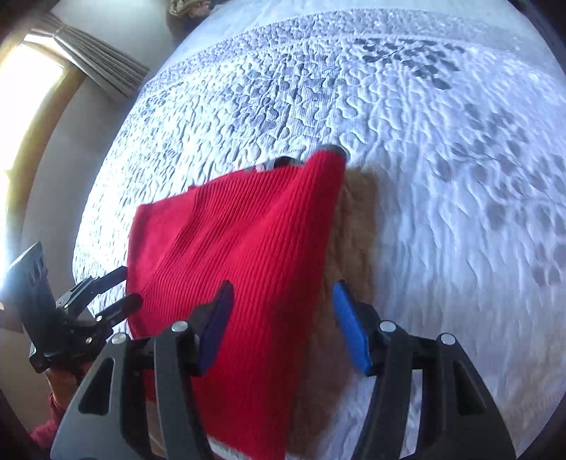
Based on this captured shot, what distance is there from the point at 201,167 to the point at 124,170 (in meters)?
0.298

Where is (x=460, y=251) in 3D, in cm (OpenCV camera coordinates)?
(14.0, 1.5, 13.1)

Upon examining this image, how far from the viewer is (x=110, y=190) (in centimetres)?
40.0

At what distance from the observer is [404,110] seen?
0.184 metres

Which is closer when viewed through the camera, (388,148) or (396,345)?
(396,345)

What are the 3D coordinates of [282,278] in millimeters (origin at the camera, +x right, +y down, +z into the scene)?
(-1, 29, 137)

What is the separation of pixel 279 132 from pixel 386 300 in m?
0.214

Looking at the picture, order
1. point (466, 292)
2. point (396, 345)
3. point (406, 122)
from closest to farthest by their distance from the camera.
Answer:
point (396, 345)
point (466, 292)
point (406, 122)

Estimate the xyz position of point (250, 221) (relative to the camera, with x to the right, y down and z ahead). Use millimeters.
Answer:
(-30, -9, 190)

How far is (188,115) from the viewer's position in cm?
34.1

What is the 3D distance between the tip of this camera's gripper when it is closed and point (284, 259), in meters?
0.022

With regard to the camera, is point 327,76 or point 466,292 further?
point 327,76

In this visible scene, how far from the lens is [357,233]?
0.173 m

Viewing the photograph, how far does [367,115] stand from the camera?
0.664 ft

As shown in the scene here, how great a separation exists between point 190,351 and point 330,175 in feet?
0.475

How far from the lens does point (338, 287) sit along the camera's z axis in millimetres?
113

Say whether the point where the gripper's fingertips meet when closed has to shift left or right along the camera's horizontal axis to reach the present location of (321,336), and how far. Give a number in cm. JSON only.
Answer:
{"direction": "right", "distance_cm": 2.9}

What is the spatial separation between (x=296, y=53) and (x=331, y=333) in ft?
1.344

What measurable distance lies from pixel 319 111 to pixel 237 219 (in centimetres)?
16.2

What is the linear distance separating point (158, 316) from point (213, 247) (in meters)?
0.097

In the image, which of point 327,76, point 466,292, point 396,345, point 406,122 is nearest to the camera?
point 396,345

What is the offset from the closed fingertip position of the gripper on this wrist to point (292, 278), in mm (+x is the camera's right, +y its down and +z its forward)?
(4, -7, 8)

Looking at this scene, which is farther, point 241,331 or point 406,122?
point 406,122

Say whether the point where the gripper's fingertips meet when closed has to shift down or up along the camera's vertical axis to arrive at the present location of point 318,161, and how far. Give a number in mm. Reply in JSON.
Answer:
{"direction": "up", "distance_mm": 91}

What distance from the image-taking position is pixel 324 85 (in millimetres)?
240

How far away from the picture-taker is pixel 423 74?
179 mm

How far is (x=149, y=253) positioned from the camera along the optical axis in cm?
22.1
